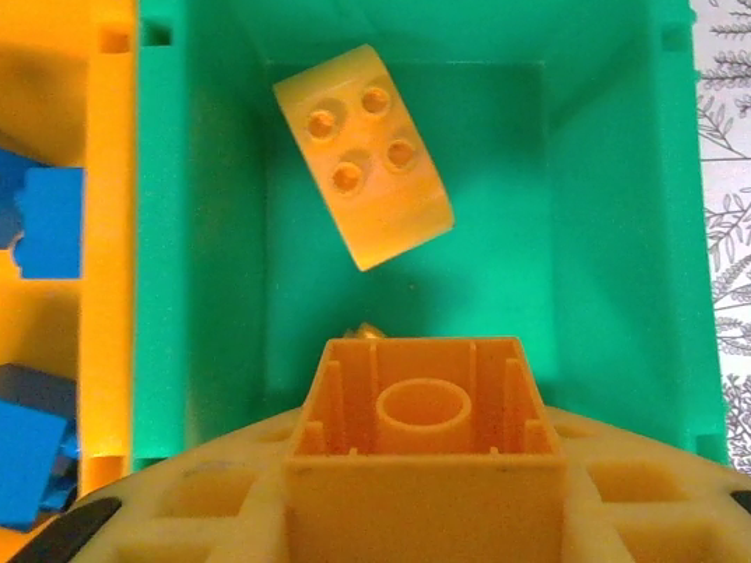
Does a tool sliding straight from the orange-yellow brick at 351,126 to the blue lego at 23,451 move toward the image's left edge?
yes
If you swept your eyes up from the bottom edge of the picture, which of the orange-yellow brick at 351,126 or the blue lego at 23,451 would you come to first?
the blue lego
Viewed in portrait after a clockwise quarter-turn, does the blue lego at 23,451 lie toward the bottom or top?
top
